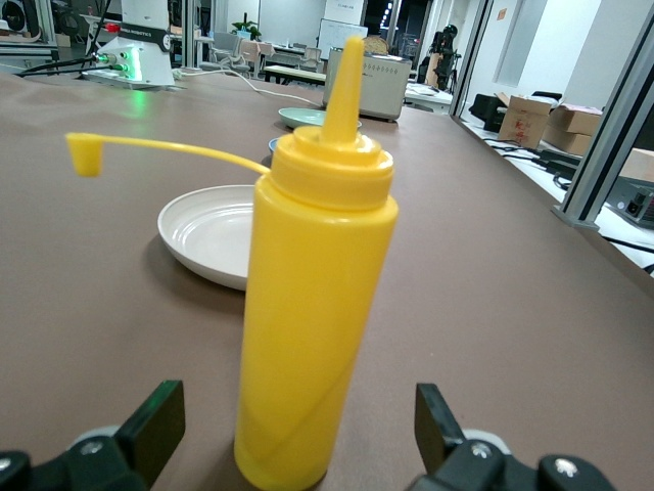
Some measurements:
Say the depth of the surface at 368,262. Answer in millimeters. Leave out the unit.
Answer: 118
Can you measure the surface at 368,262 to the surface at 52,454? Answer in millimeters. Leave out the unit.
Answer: 167
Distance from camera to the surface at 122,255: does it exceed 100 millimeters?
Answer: yes
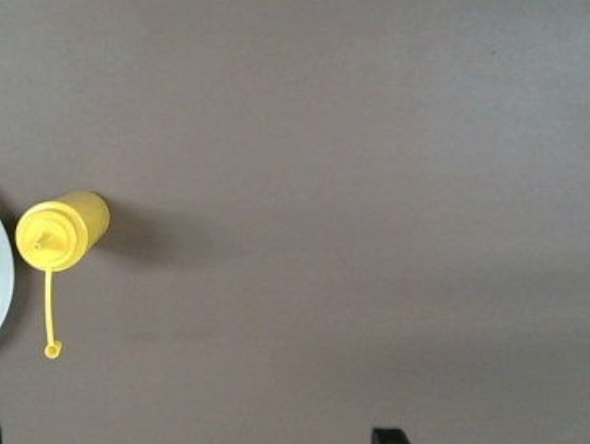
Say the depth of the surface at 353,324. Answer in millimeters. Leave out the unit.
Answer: 585
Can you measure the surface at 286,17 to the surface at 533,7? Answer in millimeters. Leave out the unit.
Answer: 219
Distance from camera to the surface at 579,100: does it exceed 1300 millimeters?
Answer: no
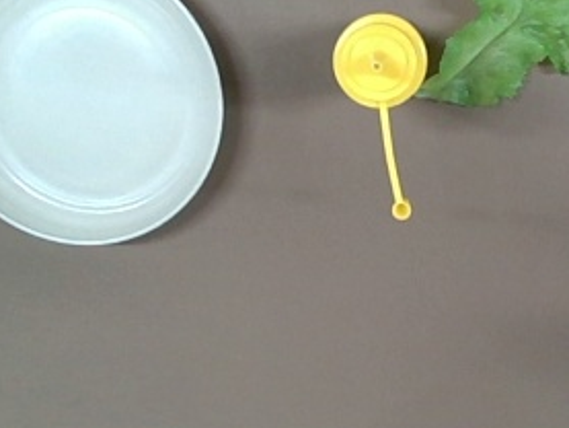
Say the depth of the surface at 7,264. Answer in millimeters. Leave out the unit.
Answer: 619
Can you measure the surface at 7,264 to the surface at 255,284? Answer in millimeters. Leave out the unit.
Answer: 183
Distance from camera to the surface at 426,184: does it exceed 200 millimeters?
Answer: yes
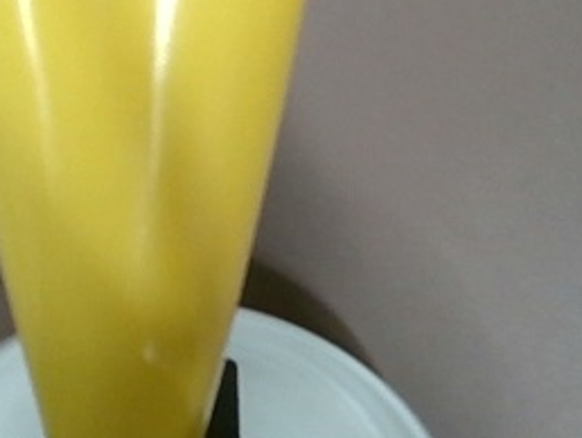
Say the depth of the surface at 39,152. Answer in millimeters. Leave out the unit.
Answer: 75
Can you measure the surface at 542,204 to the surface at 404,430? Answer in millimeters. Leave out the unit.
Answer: 89
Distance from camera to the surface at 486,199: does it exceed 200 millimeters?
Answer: yes
